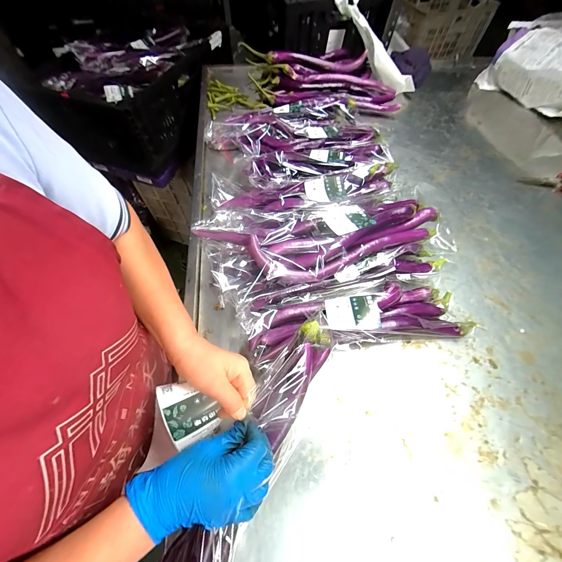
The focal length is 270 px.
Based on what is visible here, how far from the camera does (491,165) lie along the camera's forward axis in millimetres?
677

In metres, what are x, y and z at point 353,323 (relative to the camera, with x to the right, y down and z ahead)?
(0.108, 0.063, 0.400)

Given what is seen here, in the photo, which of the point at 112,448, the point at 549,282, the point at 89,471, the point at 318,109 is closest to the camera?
the point at 89,471

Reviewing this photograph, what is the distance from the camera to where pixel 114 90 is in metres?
0.830

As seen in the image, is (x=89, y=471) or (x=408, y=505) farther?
(x=408, y=505)

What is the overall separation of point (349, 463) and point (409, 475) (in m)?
0.084

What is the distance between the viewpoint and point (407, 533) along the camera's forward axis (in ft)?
1.118

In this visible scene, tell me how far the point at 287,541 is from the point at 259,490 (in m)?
0.128

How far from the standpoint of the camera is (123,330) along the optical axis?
9.32 inches

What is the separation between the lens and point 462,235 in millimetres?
572

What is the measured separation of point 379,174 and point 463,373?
1.359 feet

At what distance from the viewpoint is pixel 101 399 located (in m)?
0.218

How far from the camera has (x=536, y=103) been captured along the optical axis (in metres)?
0.746

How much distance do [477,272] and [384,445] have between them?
0.373 meters

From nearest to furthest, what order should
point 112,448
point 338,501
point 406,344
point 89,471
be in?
point 89,471 < point 112,448 < point 338,501 < point 406,344

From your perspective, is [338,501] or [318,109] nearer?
[338,501]

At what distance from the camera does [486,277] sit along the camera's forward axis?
0.523m

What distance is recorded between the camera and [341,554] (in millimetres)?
328

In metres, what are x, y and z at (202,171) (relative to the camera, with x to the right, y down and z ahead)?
(-0.191, -0.266, 0.648)

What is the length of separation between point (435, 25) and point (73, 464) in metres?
1.993

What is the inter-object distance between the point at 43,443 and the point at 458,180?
2.721 ft

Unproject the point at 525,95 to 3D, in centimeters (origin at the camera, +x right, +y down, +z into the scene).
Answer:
(68.6, -51.9, 75.0)

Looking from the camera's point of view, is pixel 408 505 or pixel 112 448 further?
pixel 408 505
